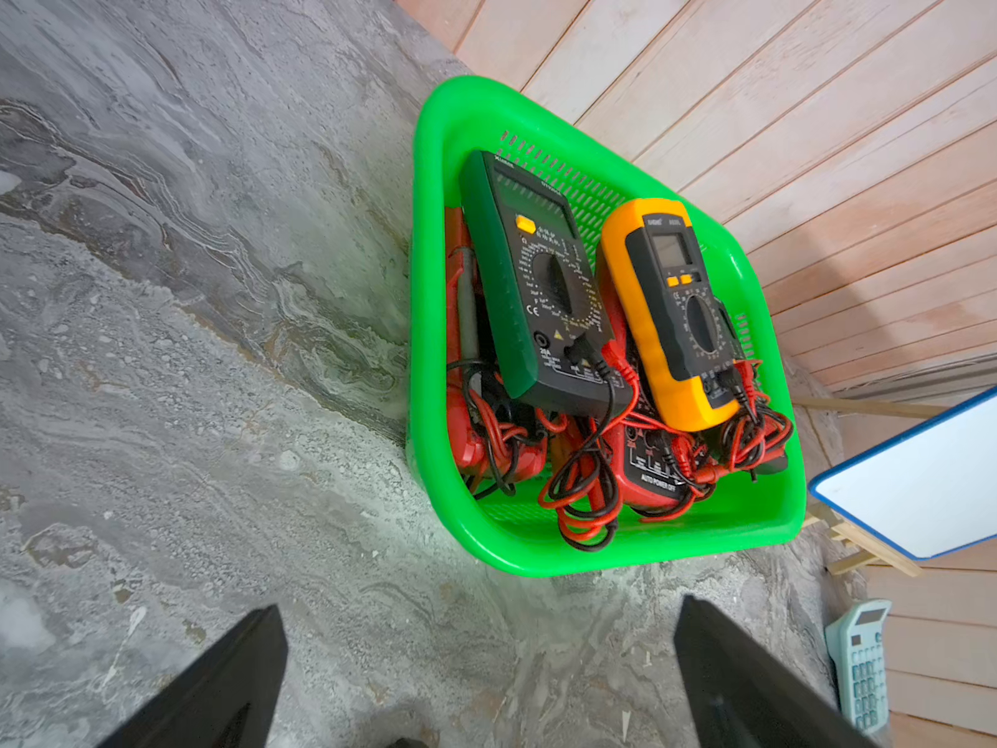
Roughly how long would you say the orange multimeter at (680, 323) is (cm)? Number only. -> 13.7
